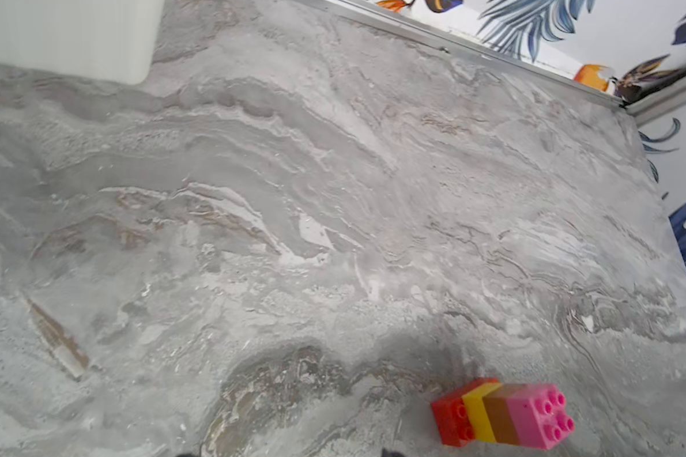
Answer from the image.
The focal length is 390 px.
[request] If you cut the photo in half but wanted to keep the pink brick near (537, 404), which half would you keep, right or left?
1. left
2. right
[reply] 2. right
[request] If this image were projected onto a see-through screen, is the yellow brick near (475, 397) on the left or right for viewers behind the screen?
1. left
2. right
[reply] 1. left
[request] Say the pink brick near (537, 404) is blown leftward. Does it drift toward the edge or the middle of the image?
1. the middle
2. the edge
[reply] 1. the middle
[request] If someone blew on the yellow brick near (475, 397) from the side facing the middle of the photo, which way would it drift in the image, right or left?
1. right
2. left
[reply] 1. right
